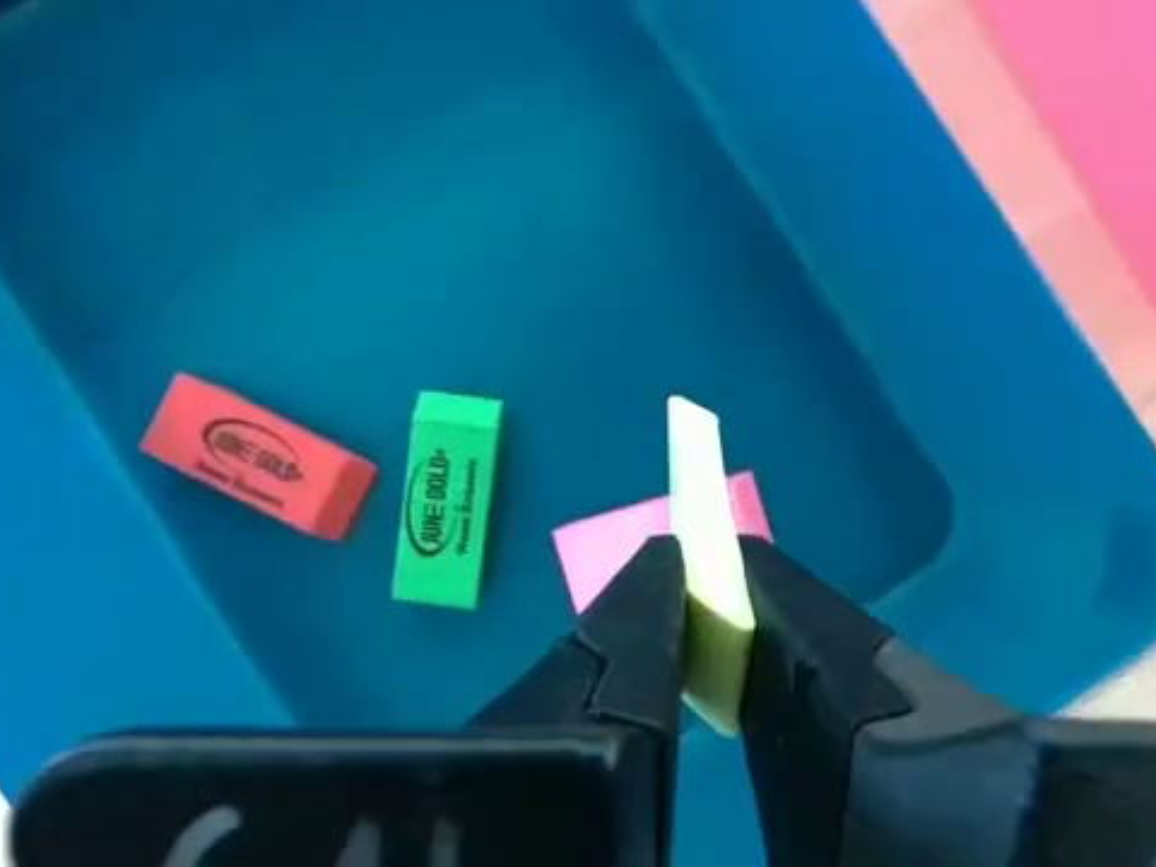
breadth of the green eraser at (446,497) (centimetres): 2.0
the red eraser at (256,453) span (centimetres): 5.0
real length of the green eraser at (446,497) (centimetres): 4.9
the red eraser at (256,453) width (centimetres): 2.1
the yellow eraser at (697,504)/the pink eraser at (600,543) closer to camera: yellow eraser
